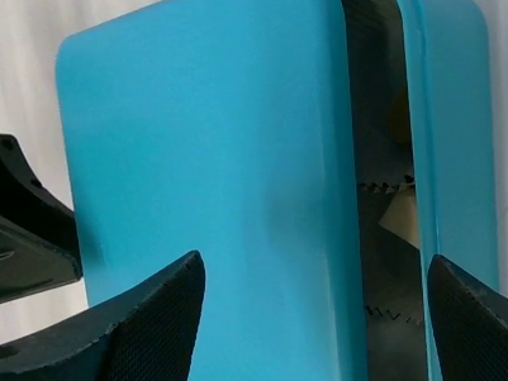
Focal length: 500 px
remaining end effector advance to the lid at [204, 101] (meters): 0.066
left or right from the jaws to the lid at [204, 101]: left
